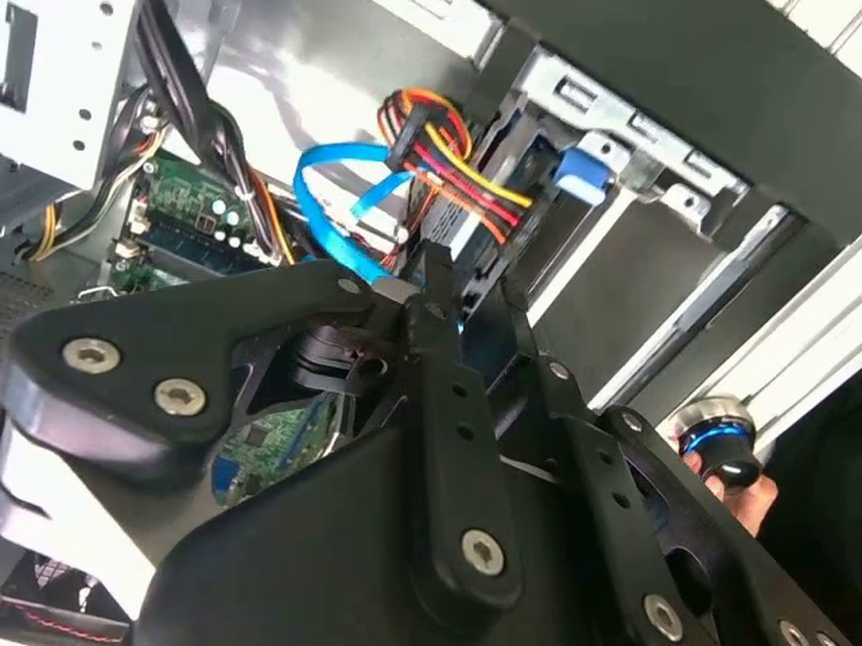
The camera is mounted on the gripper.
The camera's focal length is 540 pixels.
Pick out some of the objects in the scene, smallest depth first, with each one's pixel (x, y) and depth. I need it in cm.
- black cable bundle: [175, 82], 18.5 cm
- green circuit board: [178, 189], 31.6 cm
- green circuit board: [127, 277], 34.5 cm
- green circuit board: [275, 447], 43.6 cm

